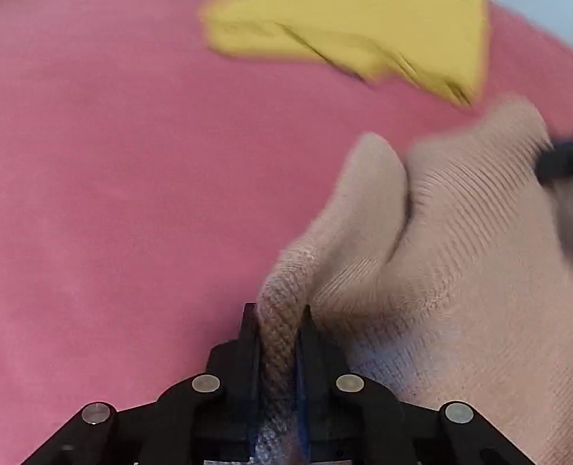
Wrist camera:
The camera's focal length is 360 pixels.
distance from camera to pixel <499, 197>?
143 millimeters
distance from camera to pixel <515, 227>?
144 millimeters
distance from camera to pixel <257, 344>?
90 millimeters
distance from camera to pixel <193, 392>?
68 millimeters
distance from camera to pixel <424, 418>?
66 millimeters
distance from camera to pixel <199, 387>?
69 millimeters
